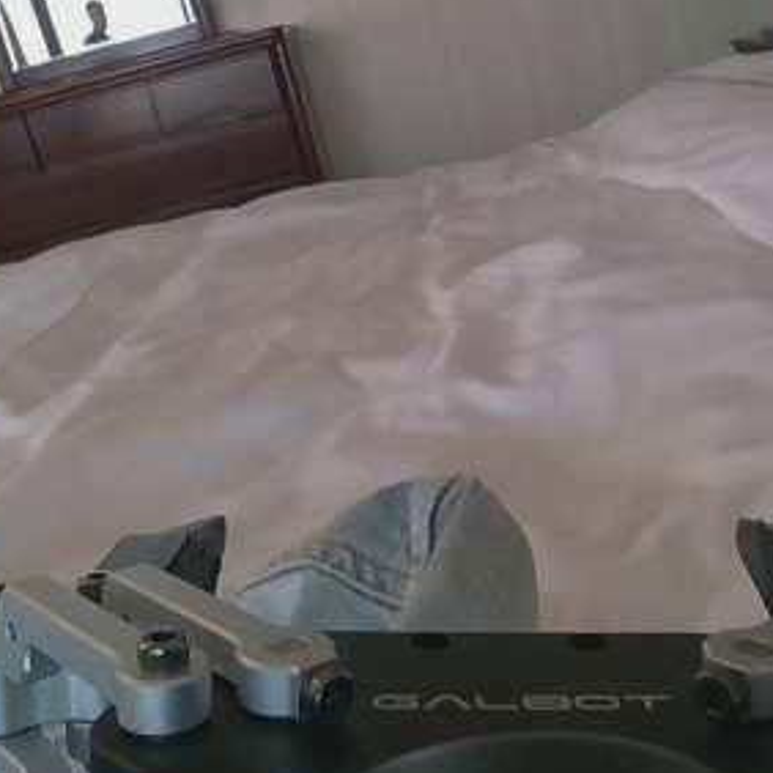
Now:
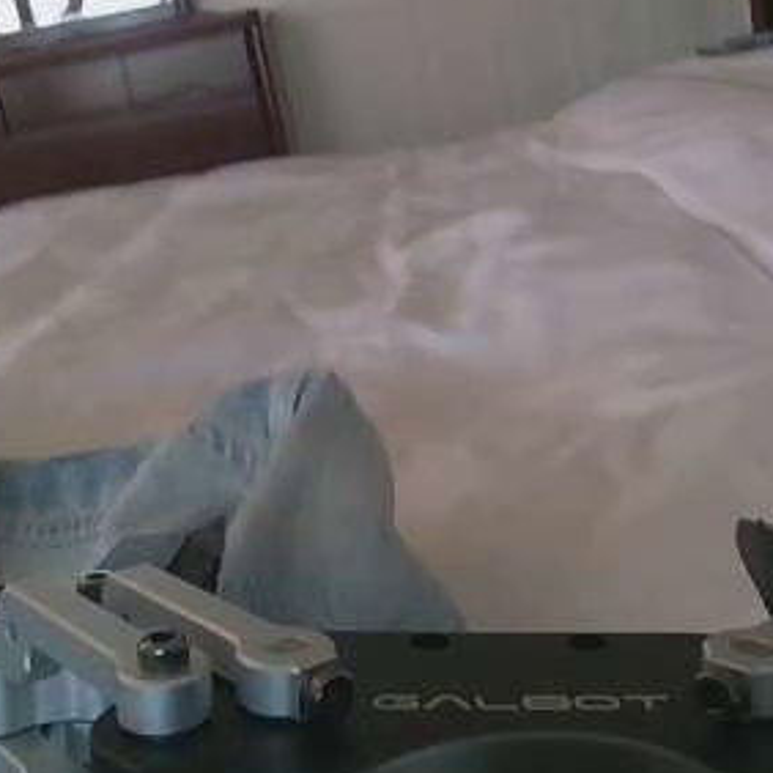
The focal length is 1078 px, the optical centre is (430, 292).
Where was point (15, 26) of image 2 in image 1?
[42, 57]
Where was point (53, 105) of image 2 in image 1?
[84, 135]
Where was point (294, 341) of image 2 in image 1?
[344, 400]
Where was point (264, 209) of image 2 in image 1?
[301, 243]
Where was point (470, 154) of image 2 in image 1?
[507, 170]
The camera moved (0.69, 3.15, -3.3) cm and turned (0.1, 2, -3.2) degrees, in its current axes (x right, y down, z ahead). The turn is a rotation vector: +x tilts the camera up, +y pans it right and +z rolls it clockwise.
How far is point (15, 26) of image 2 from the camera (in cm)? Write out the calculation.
Match in image 1: (42, 57)
Lens distortion: small
Without the rotation = (42, 57) rotated by (-0.1, -2, 3.2) degrees = (13, 33)
Shift in y = 33 − 26 = 7 px, too small to triangulate
Depth by eye ≈ 335.3 cm
